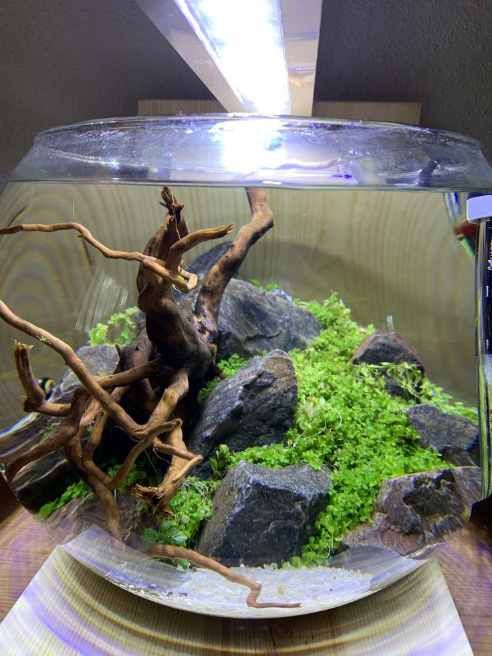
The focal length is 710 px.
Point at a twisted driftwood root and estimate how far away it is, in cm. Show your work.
Position in the image: (219, 570)
Edge pixels: (148, 547), (297, 607)
Size in the image = √((297 − 148)² + (607 − 547)²) = 161 px
Actual size ≈ 7.7 cm
Distance from the camera = focal length × actual size ÷ size in the image = 710 × 7.7 ÷ 161 = 34.0 cm
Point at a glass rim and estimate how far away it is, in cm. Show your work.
Position in the image: (244, 115)
Edge pixels: (41, 132), (478, 142)
Size in the image = √((478 − 41)² + (142 − 132)²) = 437 px
Actual size ≈ 20.6 cm
Distance from the camera = focal length × actual size ÷ size in the image = 710 × 20.6 ÷ 437 = 33.5 cm
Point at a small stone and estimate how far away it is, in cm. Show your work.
Position in the image: (419, 511)
Edge pixels: (345, 547), (480, 480)
Size in the image = √((480 − 345)² + (547 − 480)²) = 151 px
Actual size ≈ 7.6 cm
Distance from the camera = focal length × actual size ÷ size in the image = 710 × 7.6 ÷ 151 = 35.7 cm
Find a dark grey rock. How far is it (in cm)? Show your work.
Position in the image: (252, 315)
Edge pixels: (189, 267), (307, 344)
Size in the image = √((307 − 189)² + (344 − 267)²) = 141 px
Actual size ≈ 8.4 cm
Distance from the camera = focal length × actual size ÷ size in the image = 710 × 8.4 ÷ 141 = 42.3 cm
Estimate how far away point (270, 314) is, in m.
0.424
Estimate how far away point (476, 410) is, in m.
0.381
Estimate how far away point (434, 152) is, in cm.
34.5
